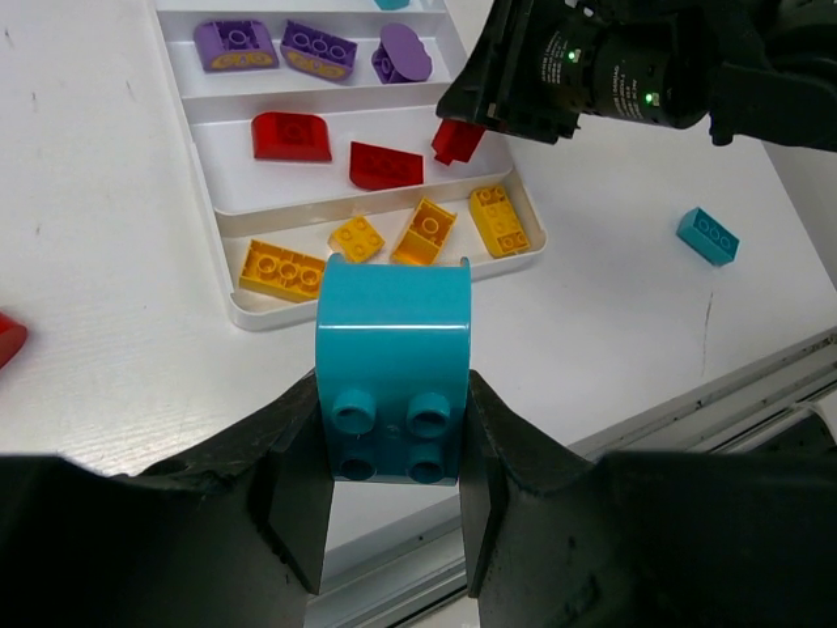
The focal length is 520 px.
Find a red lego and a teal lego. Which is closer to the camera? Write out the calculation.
Red lego: pixel (283, 136), depth ≈ 40.6 cm
Teal lego: pixel (394, 323), depth ≈ 11.1 cm
Comparison: 11.1 < 40.6
Closer to the camera: teal lego
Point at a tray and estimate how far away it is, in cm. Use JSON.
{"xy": [394, 114], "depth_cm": 47.4}
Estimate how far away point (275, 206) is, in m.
0.37
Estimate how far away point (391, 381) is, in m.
0.12
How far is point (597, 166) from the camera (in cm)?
55.1
